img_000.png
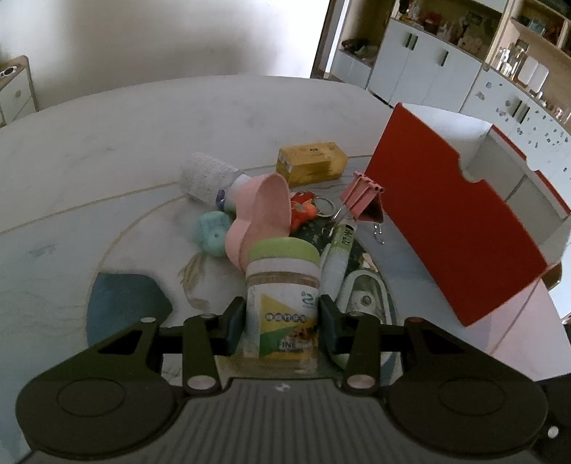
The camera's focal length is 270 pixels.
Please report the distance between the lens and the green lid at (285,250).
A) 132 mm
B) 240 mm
A) 132 mm
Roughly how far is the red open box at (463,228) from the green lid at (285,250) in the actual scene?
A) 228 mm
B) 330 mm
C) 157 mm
C) 157 mm
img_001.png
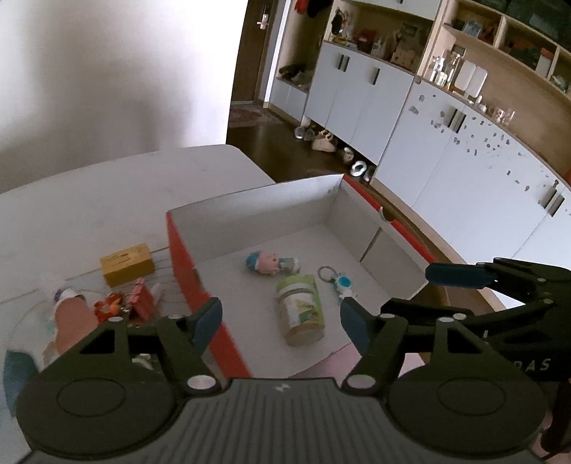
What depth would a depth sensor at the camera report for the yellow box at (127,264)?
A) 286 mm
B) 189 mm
A) 286 mm
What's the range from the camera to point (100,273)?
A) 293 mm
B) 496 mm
A) 293 mm
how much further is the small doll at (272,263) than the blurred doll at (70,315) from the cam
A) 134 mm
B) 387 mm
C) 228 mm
A) 134 mm
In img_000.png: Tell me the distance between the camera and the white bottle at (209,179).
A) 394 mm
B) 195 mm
B) 195 mm
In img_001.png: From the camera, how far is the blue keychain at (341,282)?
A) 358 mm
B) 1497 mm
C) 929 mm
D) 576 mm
A) 358 mm
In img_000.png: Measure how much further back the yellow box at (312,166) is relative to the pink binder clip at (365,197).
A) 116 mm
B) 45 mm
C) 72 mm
B) 45 mm
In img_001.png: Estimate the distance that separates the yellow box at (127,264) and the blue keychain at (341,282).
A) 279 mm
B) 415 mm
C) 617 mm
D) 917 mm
A) 279 mm
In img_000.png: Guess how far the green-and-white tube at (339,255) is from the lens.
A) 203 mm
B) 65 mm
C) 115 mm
A) 203 mm
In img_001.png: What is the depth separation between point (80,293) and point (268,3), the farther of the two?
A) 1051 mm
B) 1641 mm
B) 1641 mm
